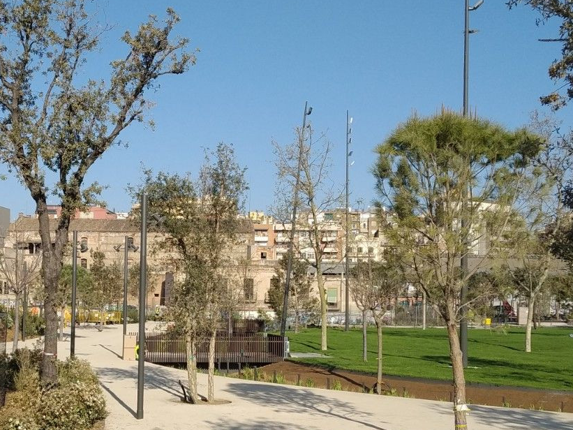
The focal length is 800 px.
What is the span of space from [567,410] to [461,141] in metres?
10.2

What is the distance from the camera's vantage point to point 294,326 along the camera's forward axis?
211 ft

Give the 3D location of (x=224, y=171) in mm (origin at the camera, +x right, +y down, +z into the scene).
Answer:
(-1546, -1062, 19733)

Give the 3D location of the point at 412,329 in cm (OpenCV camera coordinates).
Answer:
(1047, 973, 6826)

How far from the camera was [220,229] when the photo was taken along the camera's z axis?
1891 centimetres

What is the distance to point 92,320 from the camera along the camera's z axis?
65.4 meters

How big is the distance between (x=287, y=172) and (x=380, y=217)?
26.3 m

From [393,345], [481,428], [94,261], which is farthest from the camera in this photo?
[94,261]

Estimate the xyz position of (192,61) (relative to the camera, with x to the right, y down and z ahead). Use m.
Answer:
(-1.92, -3.11, 16.38)

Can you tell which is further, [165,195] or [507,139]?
[165,195]

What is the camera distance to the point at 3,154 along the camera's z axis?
49.2ft

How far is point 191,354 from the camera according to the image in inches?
722

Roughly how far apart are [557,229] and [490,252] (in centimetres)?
104

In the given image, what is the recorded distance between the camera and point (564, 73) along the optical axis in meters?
10.1

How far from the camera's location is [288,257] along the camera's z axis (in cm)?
3967

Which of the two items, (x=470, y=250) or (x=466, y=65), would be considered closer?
(x=470, y=250)

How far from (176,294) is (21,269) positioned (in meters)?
18.9

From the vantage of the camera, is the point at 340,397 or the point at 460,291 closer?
the point at 460,291

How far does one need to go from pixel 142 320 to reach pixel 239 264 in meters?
4.35

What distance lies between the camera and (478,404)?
20.1m

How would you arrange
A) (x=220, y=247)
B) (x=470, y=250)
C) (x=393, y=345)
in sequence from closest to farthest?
1. (x=470, y=250)
2. (x=220, y=247)
3. (x=393, y=345)

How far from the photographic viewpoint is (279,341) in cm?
3006

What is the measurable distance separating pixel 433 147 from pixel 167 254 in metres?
9.14
